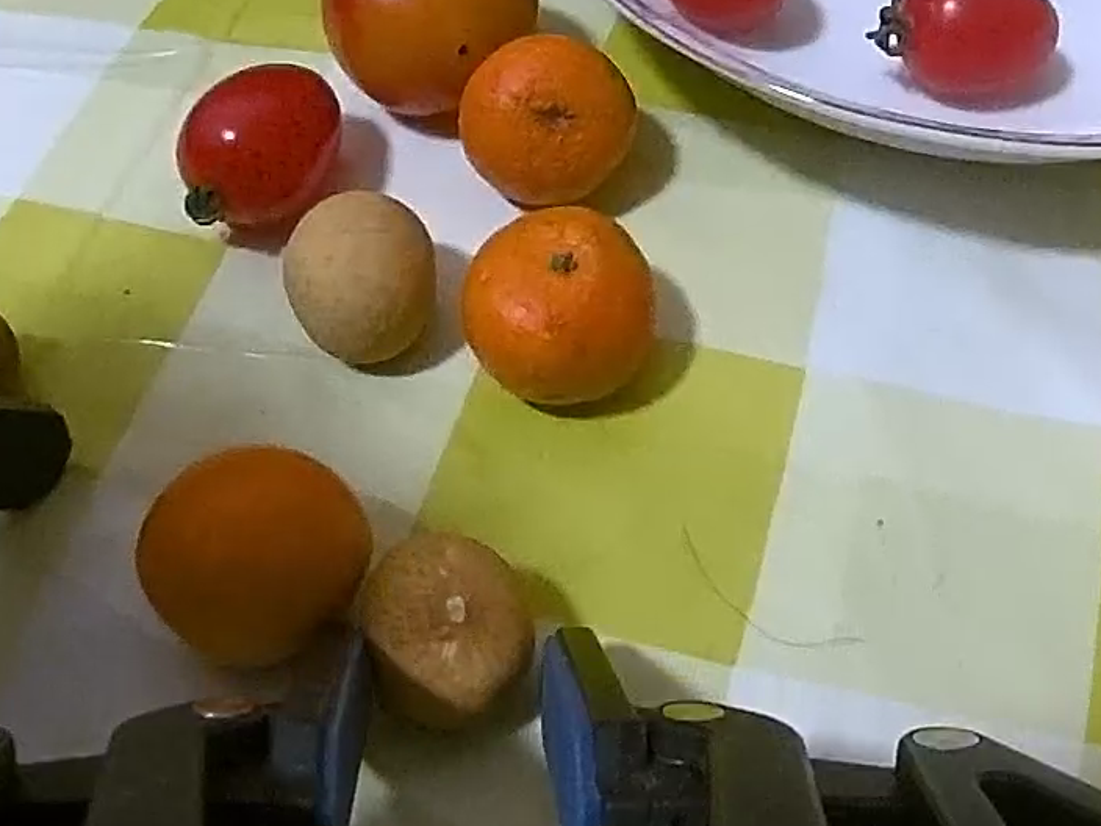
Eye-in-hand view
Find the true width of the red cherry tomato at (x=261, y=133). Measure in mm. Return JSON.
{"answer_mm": 31}

